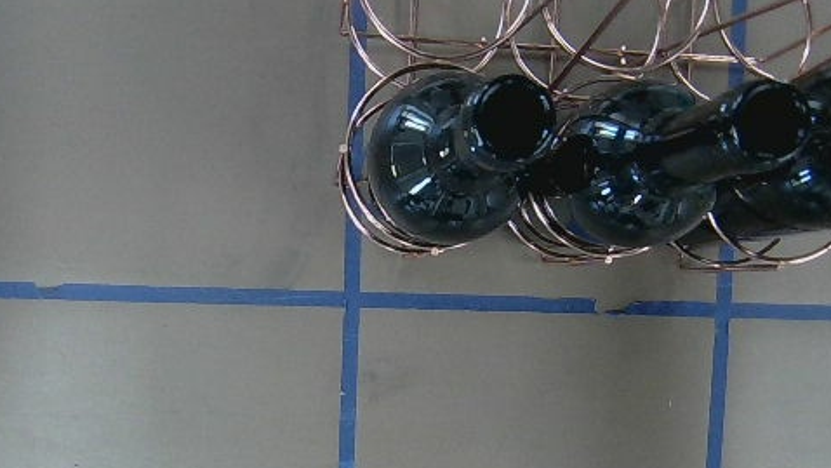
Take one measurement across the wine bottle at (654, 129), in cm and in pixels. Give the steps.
Physical size ≈ 6.1 cm
Edge pixels: (623, 86), (710, 205)
Apparent size = √((710 − 623)² + (205 − 86)²) = 147 px
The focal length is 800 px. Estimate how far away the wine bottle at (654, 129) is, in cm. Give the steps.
Distance from the camera = focal length × physical size ÷ apparent size = 800 × 6.1 ÷ 147 = 33.2 cm
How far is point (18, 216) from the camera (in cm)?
47.8
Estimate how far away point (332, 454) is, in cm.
50.3
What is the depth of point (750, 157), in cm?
25.1
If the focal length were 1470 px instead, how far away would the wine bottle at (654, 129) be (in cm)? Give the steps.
Distance from the camera = focal length × physical size ÷ apparent size = 1470 × 6.1 ÷ 147 = 61.0 cm
